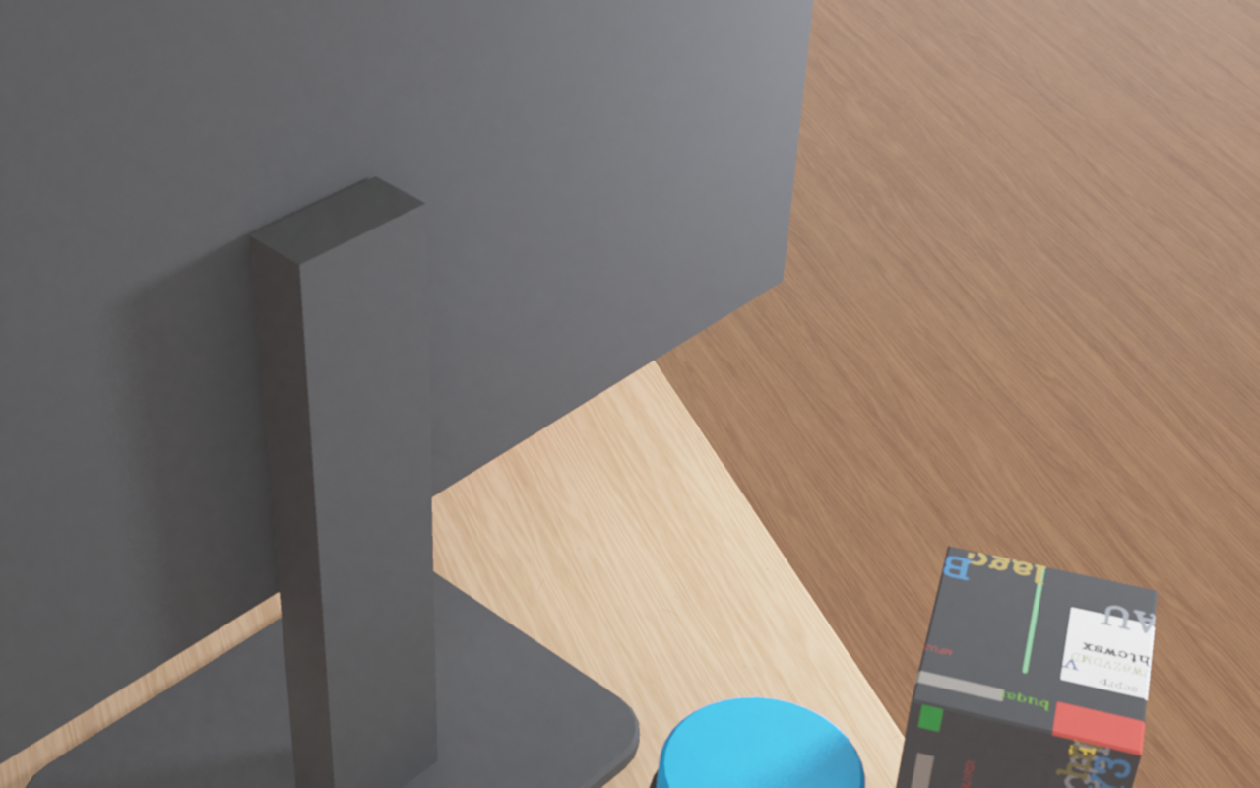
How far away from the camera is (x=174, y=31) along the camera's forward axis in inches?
22.55

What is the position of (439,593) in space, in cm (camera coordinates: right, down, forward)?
(-8.8, 9.2, 89.4)

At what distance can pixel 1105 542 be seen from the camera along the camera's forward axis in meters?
2.309

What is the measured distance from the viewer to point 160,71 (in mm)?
575

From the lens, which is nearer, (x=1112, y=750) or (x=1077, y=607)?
(x=1112, y=750)

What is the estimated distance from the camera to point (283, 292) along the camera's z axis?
0.631 metres

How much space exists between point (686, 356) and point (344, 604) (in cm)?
188.0

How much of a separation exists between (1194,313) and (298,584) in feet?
7.266

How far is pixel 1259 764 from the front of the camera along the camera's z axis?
2.028m

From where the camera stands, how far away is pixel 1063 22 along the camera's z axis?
11.385 feet

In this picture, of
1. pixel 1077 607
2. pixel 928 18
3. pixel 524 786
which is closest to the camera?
pixel 1077 607

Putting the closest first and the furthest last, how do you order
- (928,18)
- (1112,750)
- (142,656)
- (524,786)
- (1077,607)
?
(1112,750) < (1077,607) < (142,656) < (524,786) < (928,18)

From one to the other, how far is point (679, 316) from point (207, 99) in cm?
30.9

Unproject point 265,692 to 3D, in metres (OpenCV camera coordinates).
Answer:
(-0.158, 0.129, 0.838)

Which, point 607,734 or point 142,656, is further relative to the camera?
point 607,734

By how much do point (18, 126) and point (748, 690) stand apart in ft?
1.456

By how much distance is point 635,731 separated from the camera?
0.830 metres

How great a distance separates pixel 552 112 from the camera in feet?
2.382

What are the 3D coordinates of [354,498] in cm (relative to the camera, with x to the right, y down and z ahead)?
(-9.8, 3.7, 69.2)

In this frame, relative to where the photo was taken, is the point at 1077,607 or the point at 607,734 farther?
the point at 607,734

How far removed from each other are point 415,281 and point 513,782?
0.244 metres

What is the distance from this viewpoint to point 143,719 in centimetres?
82.3

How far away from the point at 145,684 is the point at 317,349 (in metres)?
0.278
